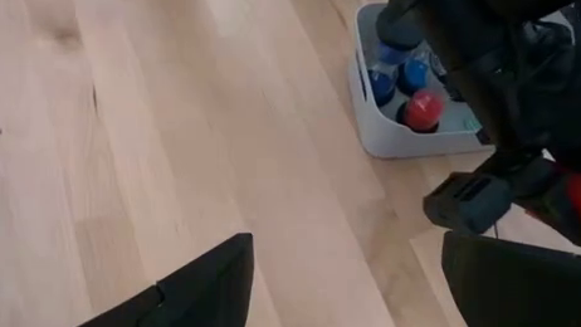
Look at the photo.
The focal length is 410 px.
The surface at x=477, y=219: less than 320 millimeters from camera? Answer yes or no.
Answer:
Yes
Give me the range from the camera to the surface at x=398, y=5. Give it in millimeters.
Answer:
274 millimeters from the camera.
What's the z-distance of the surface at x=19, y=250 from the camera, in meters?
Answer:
About 0.360 meters from the camera.
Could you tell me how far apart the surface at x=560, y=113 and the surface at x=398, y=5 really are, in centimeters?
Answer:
That's roughly 12.2 centimeters.
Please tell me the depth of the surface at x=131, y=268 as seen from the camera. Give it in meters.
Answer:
I'd estimate 0.359 meters.
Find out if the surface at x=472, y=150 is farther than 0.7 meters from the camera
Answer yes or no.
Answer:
No
